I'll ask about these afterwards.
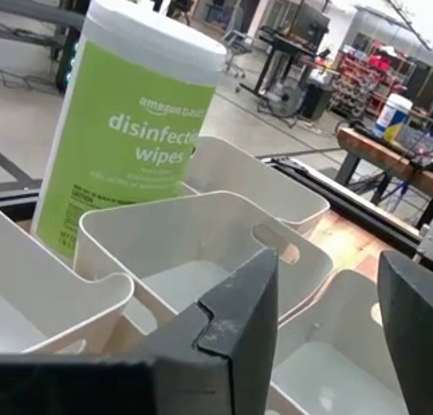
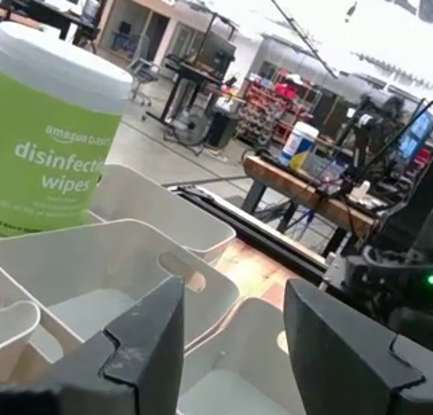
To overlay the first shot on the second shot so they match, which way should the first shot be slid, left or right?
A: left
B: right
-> A
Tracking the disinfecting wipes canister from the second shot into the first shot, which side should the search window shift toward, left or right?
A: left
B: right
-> B
